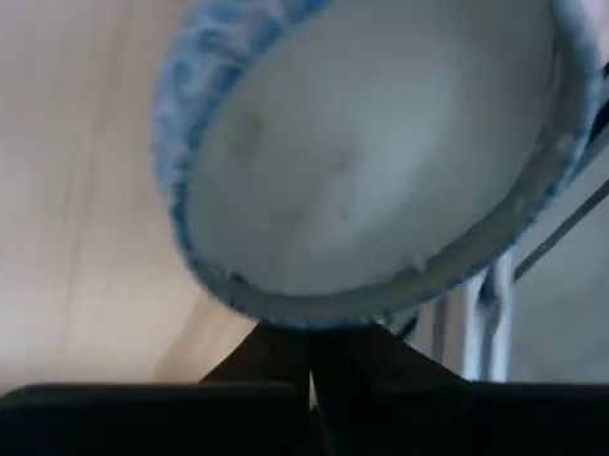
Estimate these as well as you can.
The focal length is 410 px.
Tell me the distance from the viewpoint to the surface at x=523, y=75.
[A] 0.7in [B] 1.1in [C] 3.2in [D] 1.9in
C
Taking depth into account, what's the distance between the surface at x=360, y=86 and the surface at x=85, y=91?
[A] 3.4in [B] 2.2in [C] 5.5in [D] 8.8in
B
I want to know how far the surface at x=360, y=86 is from the camera.
[A] 1.5in [B] 3.0in
B
Estimate the camera's range to the surface at x=381, y=52.
[A] 1.6in [B] 2.9in
B
Measure how far the surface at x=567, y=108 and the surface at x=381, y=52 are from each other.
[A] 1.5in [B] 3.2in [C] 0.7in
A
How far away does the surface at x=567, y=108 sit from the point where this was shot?
[A] 3.3in [B] 2.3in [C] 1.1in [D] 1.6in
A
